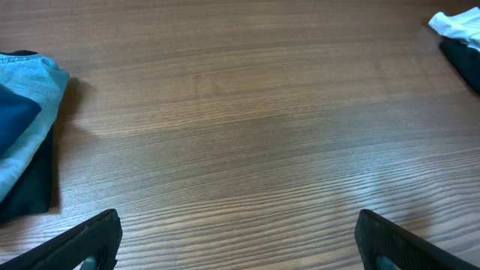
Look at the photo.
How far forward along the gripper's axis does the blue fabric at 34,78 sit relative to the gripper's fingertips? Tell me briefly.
Something like 0.253 m.

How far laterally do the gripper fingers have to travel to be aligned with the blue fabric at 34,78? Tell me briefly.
Something like 0.278 m left.

